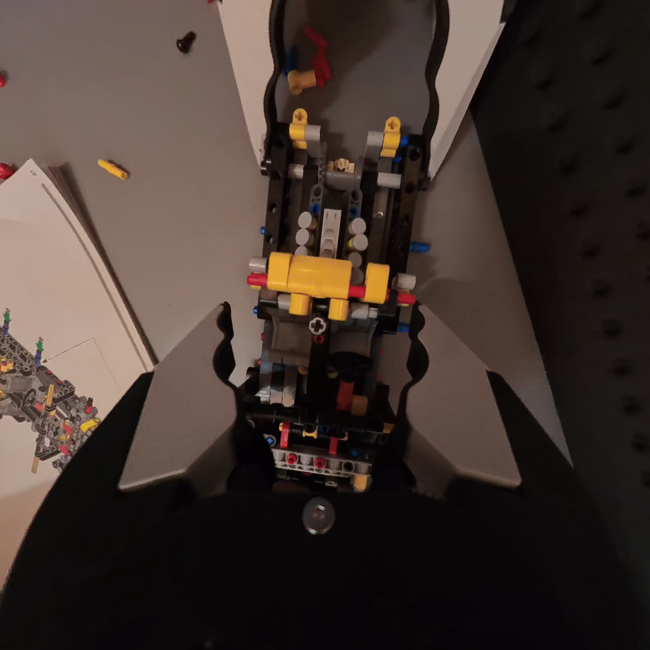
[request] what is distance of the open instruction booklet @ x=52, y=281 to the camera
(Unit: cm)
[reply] 18.1 cm
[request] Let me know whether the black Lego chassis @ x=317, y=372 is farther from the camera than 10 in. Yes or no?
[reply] No
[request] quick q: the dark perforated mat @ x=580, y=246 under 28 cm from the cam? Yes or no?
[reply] Yes
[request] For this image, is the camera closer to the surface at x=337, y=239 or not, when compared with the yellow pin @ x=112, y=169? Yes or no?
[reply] Yes
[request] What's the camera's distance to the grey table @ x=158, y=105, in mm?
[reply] 168 mm
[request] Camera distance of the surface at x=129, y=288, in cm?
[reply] 18.1 cm
